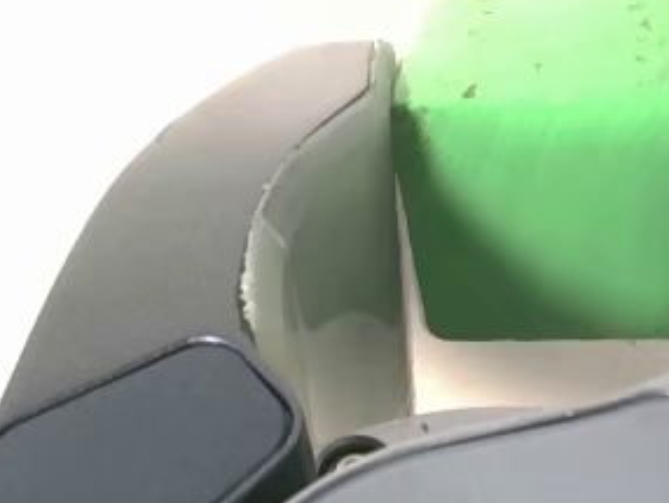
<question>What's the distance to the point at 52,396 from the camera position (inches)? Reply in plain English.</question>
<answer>Estimated at 2.9 inches.</answer>
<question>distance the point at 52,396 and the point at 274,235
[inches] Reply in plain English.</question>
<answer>The distance is about 1.0 inches.</answer>
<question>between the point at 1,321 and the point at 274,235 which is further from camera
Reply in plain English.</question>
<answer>Farther: the point at 1,321</answer>
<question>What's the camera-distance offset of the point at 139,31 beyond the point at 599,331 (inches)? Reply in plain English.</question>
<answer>By about 1.7 inches.</answer>
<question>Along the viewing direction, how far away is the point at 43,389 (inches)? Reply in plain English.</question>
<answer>I'd say 3.0 inches.</answer>
